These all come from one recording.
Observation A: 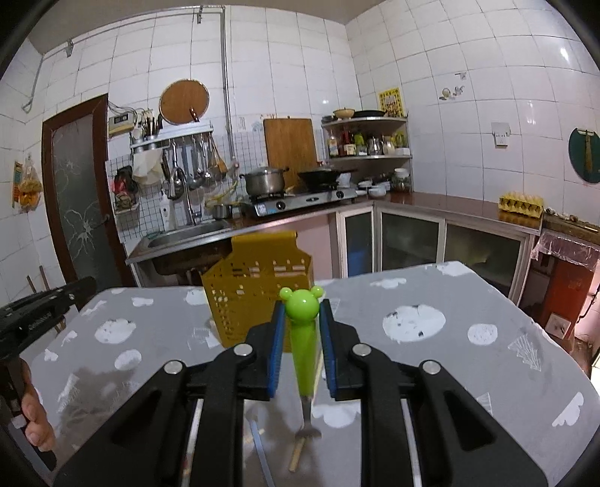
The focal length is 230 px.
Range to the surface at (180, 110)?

approximately 125.3 cm

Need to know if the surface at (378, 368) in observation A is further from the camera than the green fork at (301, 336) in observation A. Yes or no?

no

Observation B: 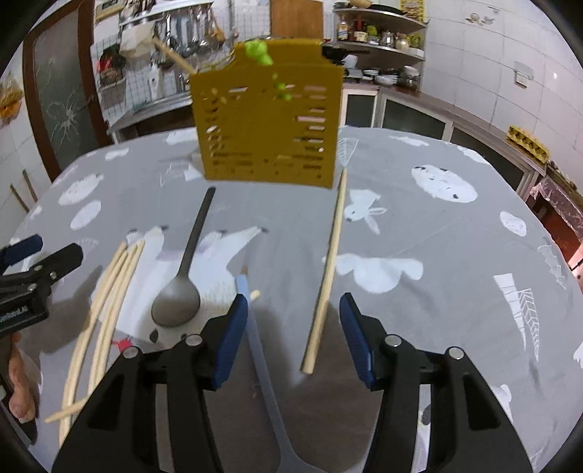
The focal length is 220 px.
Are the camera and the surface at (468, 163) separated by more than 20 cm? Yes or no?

yes

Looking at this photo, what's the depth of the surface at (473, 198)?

approximately 23.2 cm

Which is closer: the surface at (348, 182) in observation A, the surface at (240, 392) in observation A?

the surface at (240, 392) in observation A

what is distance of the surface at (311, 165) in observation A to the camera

approximately 183.7 cm

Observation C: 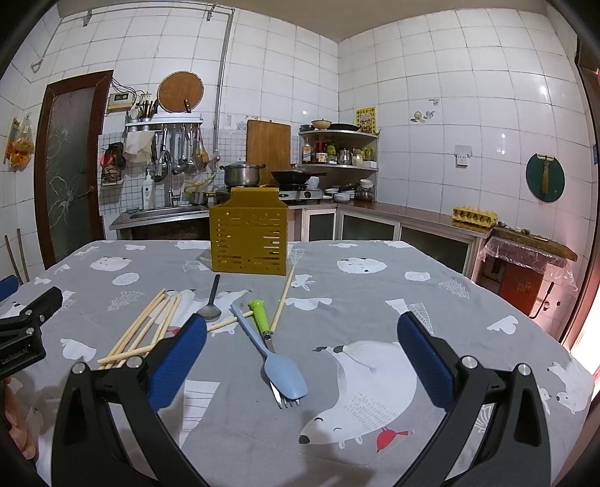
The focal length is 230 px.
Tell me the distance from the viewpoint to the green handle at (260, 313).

approximately 29.7 cm

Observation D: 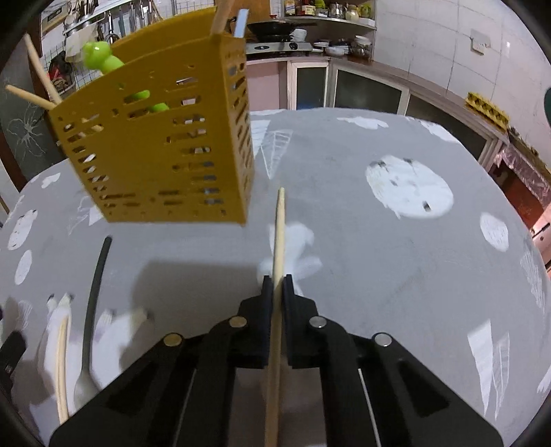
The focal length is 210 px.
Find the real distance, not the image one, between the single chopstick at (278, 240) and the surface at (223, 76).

approximately 10.7 cm

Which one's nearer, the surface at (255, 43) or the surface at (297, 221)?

the surface at (297, 221)

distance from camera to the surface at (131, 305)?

approximately 11.5 cm

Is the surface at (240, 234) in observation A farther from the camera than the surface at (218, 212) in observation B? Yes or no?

yes

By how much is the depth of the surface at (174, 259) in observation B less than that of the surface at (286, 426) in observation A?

3.4 cm

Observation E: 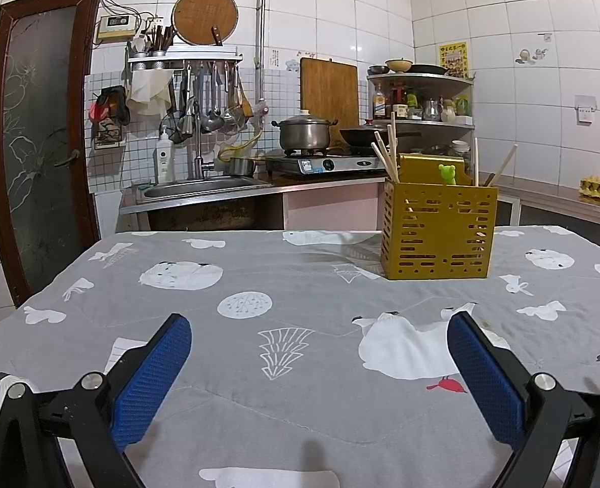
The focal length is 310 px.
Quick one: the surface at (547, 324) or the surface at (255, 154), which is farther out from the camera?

the surface at (255, 154)

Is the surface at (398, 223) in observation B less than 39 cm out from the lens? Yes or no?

yes

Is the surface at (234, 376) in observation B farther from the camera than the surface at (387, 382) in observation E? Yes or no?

no

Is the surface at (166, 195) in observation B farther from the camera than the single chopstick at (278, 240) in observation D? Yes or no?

yes

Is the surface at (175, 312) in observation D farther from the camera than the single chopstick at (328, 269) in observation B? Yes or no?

no

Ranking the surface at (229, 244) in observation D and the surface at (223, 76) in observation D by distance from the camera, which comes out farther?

the surface at (229, 244) in observation D

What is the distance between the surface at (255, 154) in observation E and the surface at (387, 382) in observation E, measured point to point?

approximately 157.4 cm

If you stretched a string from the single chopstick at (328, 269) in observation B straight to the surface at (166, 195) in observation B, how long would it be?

approximately 20.2 cm

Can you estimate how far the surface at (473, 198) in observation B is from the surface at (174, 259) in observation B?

approximately 36.2 cm

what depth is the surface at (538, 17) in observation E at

approximately 111.1 cm

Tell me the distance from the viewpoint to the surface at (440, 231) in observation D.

approximately 14.8 cm

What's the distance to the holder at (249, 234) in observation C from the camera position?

approximately 42.8 cm

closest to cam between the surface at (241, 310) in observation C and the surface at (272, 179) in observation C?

the surface at (241, 310) in observation C

